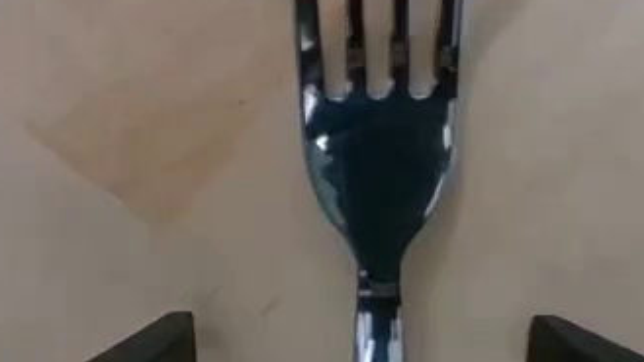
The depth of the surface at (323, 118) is 0.10 m.
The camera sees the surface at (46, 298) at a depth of 0.12 m.
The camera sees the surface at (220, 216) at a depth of 0.11 m.
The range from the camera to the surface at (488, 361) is 0.11 m.
